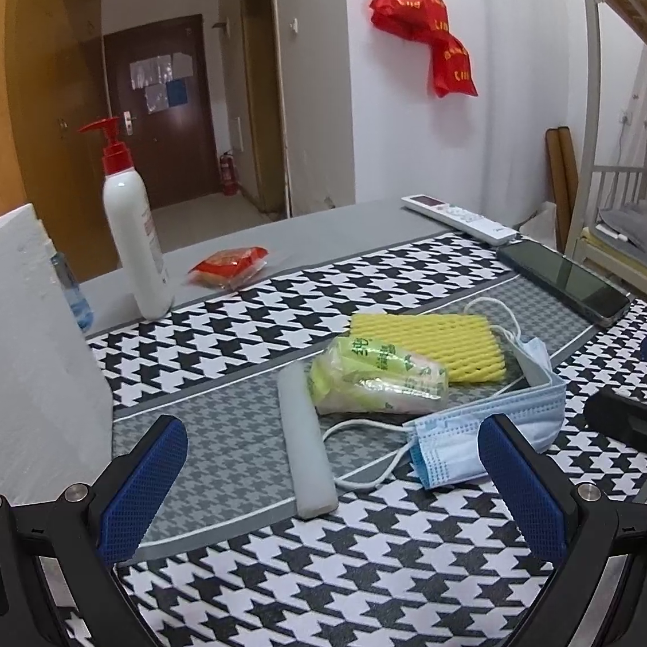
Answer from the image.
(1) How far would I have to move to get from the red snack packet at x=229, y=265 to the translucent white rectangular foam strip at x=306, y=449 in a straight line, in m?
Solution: 0.23 m
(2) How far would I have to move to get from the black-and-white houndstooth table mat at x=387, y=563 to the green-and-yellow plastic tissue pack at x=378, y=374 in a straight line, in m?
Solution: 0.11 m
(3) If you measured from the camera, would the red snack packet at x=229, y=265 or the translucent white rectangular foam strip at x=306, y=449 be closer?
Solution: The translucent white rectangular foam strip
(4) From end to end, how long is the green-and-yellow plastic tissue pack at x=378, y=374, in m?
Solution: 0.08 m
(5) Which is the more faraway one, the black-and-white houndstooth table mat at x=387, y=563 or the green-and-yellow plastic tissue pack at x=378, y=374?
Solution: The green-and-yellow plastic tissue pack
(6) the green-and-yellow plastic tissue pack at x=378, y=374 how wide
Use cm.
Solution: 4 cm
